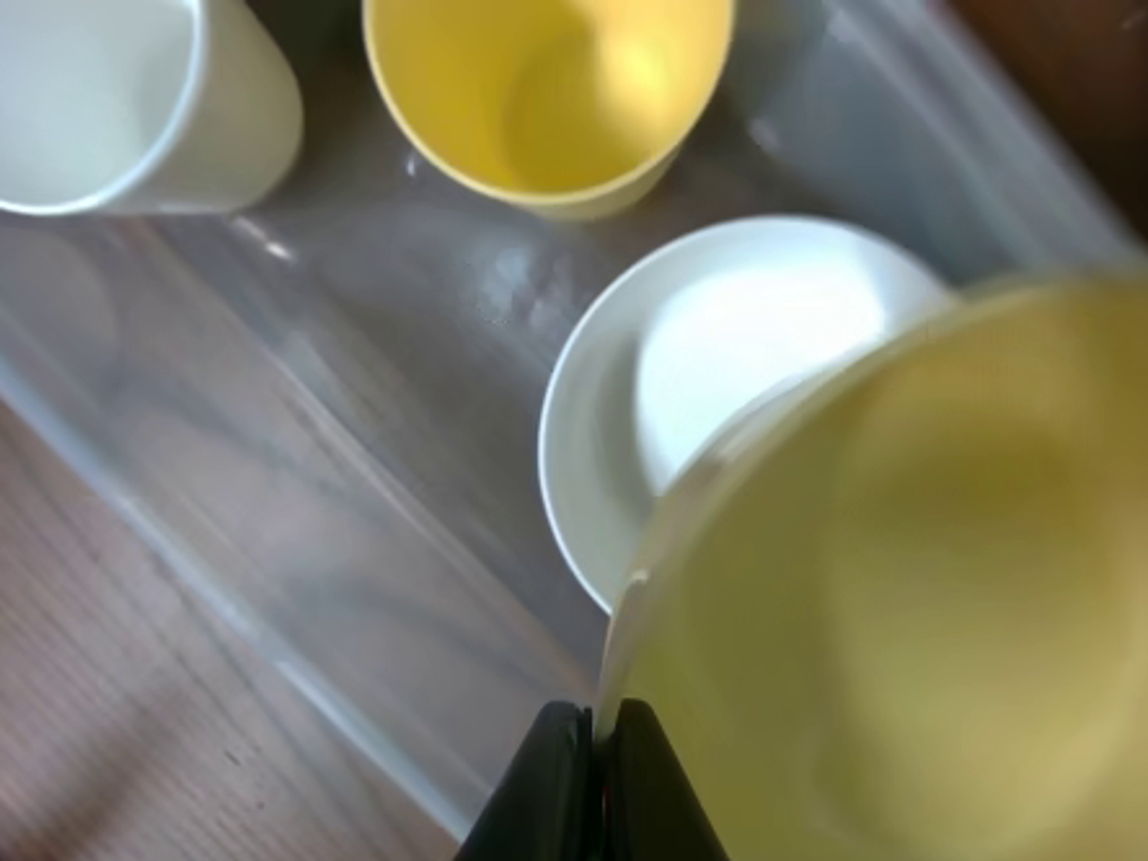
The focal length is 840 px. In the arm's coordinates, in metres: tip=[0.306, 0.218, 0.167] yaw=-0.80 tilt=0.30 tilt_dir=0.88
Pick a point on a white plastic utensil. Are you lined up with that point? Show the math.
White plastic utensil: at (73, 104)
Where the gripper would land: (585, 769)
Offset right in the picture ≈ -0.134 m
Offset up in the picture ≈ 0.108 m
Picture right, in the arm's axes = (cos(yaw), sin(yaw)) = (cos(-0.80), sin(-0.80)) = (0.697, -0.717)
Picture up, in the arm's axes = (-sin(yaw), cos(yaw)) = (0.717, 0.697)
Move = offset right × picture right + offset up × picture up = -0.134 × (0.697, -0.717) + 0.108 × (0.717, 0.697) = (-0.016, 0.171) m
Goal = tip + move = (0.306, 0.218) + (-0.016, 0.171) = (0.290, 0.389) m
Length of the move = √((-0.016)² + 0.171²) = 0.172 m
Lined up (within 0.02 m)? 0.172 ≥ 0.02, so no
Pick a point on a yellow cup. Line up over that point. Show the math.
Yellow cup: at (546, 91)
Where the gripper would land: (585, 769)
Offset right in the picture ≈ -0.019 m
Offset up in the picture ≈ 0.124 m
Picture right, in the arm's axes = (cos(yaw), sin(yaw)) = (cos(-0.80), sin(-0.80)) = (0.697, -0.717)
Picture up, in the arm's axes = (-sin(yaw), cos(yaw)) = (0.717, 0.697)
Move = offset right × picture right + offset up × picture up = -0.019 × (0.697, -0.717) + 0.124 × (0.717, 0.697) = (0.076, 0.100) m
Goal = tip + move = (0.306, 0.218) + (0.076, 0.100) = (0.382, 0.318) m
Length of the move = √(0.076² + 0.100²) = 0.126 m
Lined up before the move (within 0.02 m)? 0.126 ≥ 0.02, so no
